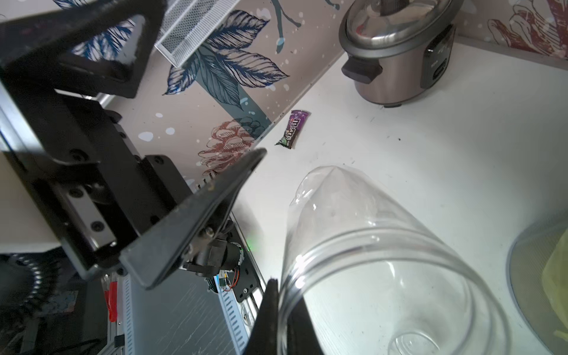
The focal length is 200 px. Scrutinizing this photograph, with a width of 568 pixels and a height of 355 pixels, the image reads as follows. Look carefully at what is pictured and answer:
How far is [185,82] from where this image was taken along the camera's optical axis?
0.53 m

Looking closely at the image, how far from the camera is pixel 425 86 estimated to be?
0.42 metres

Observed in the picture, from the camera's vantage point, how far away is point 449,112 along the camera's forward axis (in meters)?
0.43

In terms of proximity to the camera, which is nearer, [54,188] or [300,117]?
[54,188]

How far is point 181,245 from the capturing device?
0.300ft

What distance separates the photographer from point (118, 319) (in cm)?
67.2

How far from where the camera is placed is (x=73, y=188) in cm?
10.3

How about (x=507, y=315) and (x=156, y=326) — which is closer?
(x=507, y=315)

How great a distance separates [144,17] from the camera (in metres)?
0.11

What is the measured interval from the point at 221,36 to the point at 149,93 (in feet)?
0.74

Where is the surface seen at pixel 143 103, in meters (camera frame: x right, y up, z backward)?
(-0.353, 0.170, -0.505)

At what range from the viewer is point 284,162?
0.59 m

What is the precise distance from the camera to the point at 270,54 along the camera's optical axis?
597mm

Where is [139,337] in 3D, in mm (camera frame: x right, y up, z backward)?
(-434, -457, -601)

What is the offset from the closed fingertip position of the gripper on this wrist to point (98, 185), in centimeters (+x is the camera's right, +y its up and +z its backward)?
(-10.5, 4.5, -1.8)

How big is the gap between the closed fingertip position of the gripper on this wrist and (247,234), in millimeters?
484

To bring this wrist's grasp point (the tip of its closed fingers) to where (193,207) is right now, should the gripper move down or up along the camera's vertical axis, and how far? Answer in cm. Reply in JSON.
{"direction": "up", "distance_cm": 3.6}

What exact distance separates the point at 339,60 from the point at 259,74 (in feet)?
0.85

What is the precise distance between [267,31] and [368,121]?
0.36 meters

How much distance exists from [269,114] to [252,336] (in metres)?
0.70

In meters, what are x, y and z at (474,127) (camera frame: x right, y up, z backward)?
(0.382, 0.088, -0.396)

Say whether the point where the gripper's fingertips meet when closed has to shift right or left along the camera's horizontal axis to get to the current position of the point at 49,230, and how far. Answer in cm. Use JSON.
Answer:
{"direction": "left", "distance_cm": 11.6}

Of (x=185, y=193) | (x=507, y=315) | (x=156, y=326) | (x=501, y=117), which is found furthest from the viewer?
(x=156, y=326)

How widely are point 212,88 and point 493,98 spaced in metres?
0.65

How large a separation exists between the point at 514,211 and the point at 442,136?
16.6 centimetres

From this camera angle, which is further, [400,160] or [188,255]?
[400,160]

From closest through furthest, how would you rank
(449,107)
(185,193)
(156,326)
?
(185,193) → (449,107) → (156,326)
